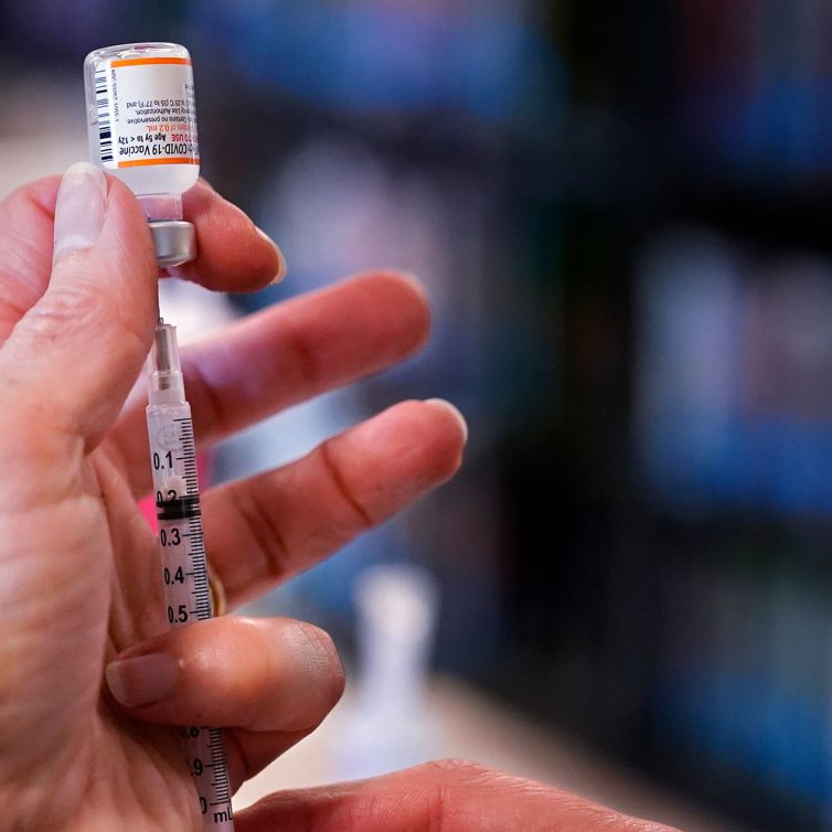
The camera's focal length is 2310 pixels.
Question: width check, the vaccine vial at column 147, row 132 vs 29 mm: is it wider
Answer: no

Question: What depth would a depth sensor at the camera report for the vial label (millimetres)? A rough figure will do. Reply in plain English.
Answer: 372 mm from the camera.

Question: What's the span of the vaccine vial at column 147, row 132 along its longest direction (millimetres)? A rough figure will do. Reply in plain English.
Answer: Estimated 36 mm.

